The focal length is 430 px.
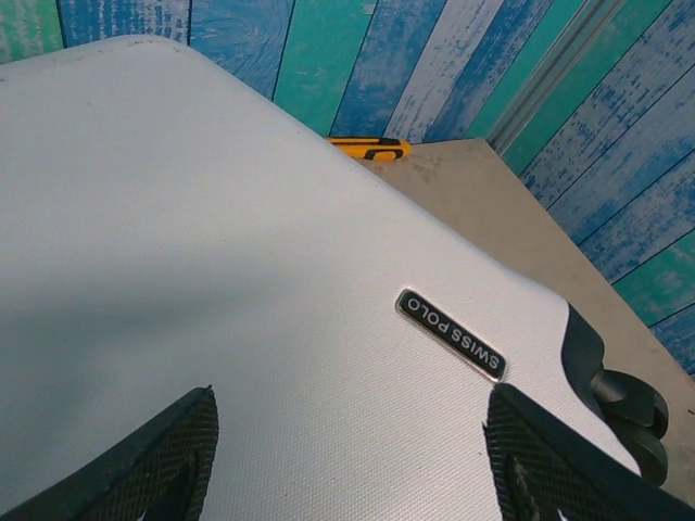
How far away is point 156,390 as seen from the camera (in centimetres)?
13.2

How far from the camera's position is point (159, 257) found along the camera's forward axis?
157 millimetres

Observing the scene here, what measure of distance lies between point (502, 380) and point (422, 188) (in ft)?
1.450

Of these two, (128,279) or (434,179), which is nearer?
(128,279)

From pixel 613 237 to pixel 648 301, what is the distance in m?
0.109

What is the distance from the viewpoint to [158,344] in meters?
0.139

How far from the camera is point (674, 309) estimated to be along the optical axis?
608 mm

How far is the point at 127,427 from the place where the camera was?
12.4 centimetres

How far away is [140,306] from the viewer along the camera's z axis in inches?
5.69

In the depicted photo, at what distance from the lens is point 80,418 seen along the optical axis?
0.121 m

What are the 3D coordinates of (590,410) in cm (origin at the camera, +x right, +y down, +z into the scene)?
(10.8, 6.7, 18.9)

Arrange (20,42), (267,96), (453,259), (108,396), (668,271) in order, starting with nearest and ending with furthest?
(108,396)
(453,259)
(20,42)
(267,96)
(668,271)

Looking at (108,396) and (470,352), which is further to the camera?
(470,352)

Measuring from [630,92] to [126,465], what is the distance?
743 millimetres

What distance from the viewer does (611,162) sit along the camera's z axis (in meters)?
0.638

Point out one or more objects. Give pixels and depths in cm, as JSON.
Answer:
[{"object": "white shell", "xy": [217, 271], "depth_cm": 16.1}, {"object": "small black badge", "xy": [451, 333], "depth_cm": 18.3}]

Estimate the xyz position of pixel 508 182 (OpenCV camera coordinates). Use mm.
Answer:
(257, -126, 682)

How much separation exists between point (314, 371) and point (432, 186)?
0.493 metres
